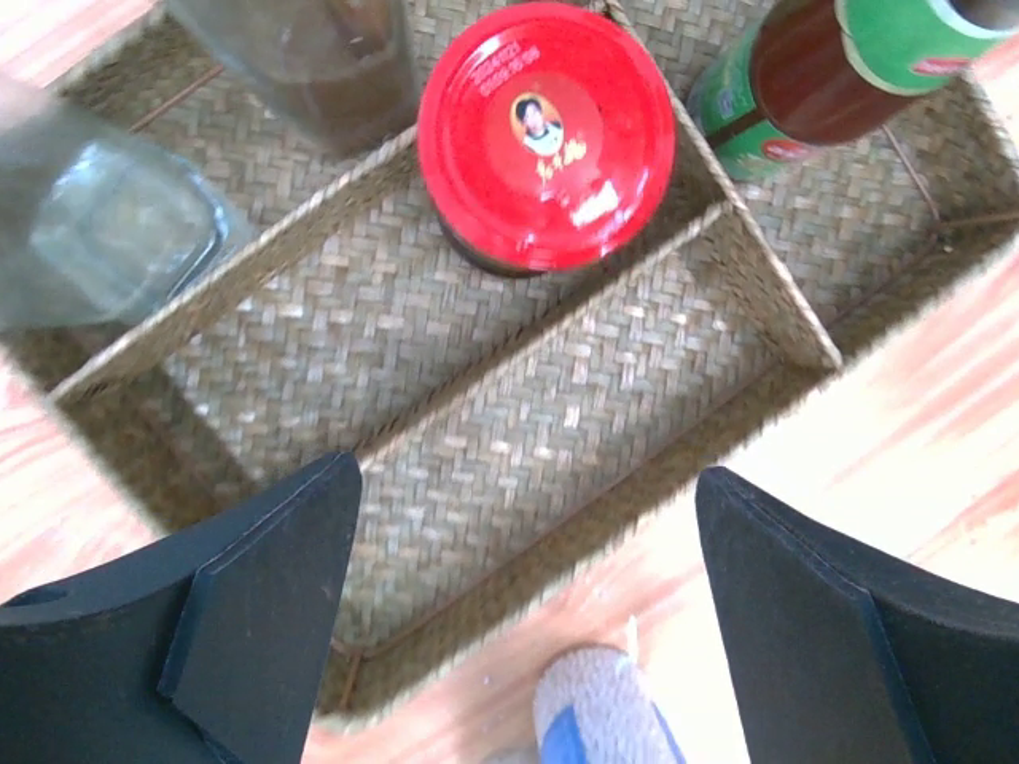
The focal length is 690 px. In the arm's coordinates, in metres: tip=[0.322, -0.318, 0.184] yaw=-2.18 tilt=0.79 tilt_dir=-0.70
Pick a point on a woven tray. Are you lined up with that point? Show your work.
Woven tray: at (513, 393)
Going straight down, the gripper lands at: (498, 399)
Offset right in the picture ≈ 0.007 m
Offset up in the picture ≈ 0.002 m
Picture right, in the arm's axes = (cos(yaw), sin(yaw)) = (cos(-2.18), sin(-2.18)) = (-0.572, -0.820)
Picture up, in the arm's axes = (-sin(yaw), cos(yaw)) = (0.820, -0.572)
Move = offset right * picture right + offset up * picture up = 0.007 * (-0.572, -0.820) + 0.002 * (0.820, -0.572) = (-0.002, -0.007) m
Goal = tip + move = (0.322, -0.318) + (-0.002, -0.007) = (0.320, -0.325) m
Distance to move = sqrt((-0.002)^2 + (-0.007)^2) = 0.007 m
Lined up (within 0.02 m)? 0.007 < 0.02, so yes
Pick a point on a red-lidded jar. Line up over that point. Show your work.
Red-lidded jar: at (546, 120)
Going straight down, the gripper lands at: (498, 399)
Offset right in the picture ≈ 0.007 m
Offset up in the picture ≈ 0.083 m
Picture right, in the arm's axes = (cos(yaw), sin(yaw)) = (cos(-2.18), sin(-2.18)) = (-0.572, -0.820)
Picture up, in the arm's axes = (-sin(yaw), cos(yaw)) = (0.820, -0.572)
Move = offset right * picture right + offset up * picture up = 0.007 * (-0.572, -0.820) + 0.083 * (0.820, -0.572) = (0.064, -0.053) m
Goal = tip + move = (0.322, -0.318) + (0.064, -0.053) = (0.386, -0.371) m
Distance to move = sqrt(0.064^2 + (-0.053)^2) = 0.083 m
Lined up before the move (within 0.02 m)? 0.083 >= 0.02, so no
